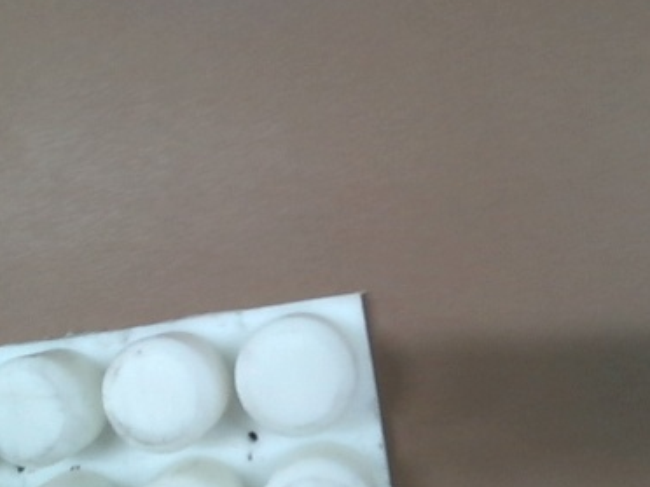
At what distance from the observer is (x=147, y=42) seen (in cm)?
17.7

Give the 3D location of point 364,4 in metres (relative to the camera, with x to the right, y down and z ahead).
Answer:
(0.009, -0.059, 0.173)

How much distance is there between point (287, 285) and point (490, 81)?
2.74 inches

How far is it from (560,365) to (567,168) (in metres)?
0.047

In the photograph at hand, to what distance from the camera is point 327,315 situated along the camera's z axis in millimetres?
165

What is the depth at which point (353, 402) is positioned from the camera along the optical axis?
0.161 meters

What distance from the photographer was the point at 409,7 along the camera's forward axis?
17.1 centimetres

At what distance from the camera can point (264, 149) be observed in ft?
0.567

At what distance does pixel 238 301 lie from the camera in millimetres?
171

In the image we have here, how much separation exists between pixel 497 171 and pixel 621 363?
54 millimetres

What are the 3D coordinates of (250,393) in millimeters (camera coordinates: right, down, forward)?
(-17, 34, 151)

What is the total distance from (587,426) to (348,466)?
0.190 ft

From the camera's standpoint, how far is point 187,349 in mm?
157

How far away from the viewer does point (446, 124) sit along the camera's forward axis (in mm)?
169

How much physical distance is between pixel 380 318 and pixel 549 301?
0.132 feet

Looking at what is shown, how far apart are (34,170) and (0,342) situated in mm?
48

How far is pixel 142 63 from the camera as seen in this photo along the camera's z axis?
0.177 metres

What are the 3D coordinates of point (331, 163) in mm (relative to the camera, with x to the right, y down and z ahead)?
(1, -20, 171)
